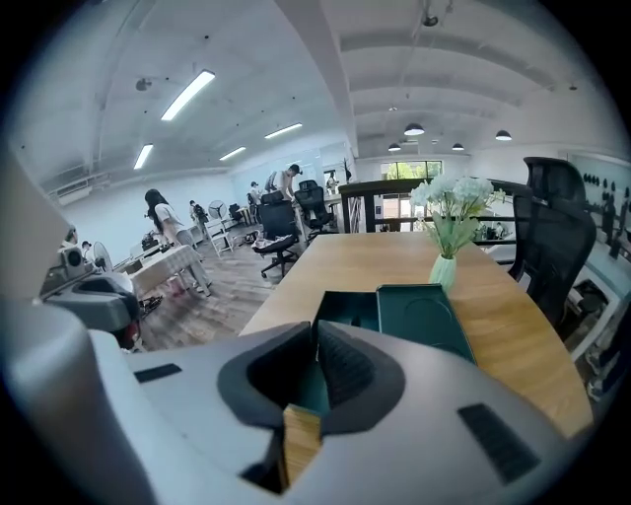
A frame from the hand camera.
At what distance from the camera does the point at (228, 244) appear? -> about 345.8 centimetres
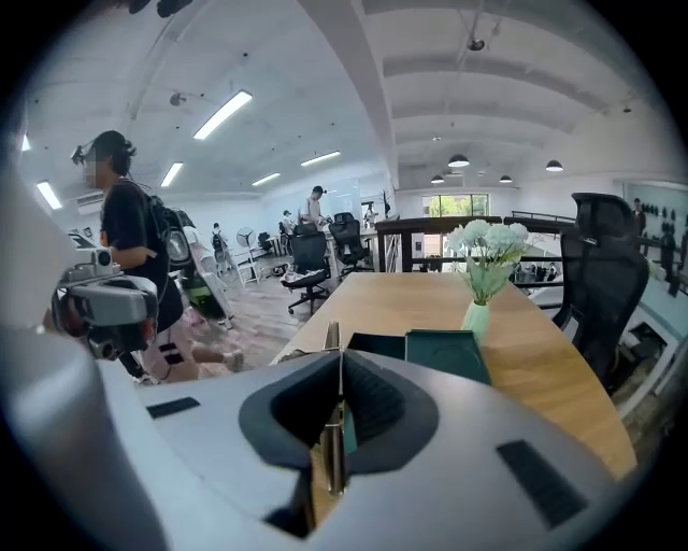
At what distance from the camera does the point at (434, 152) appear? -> about 451.4 centimetres
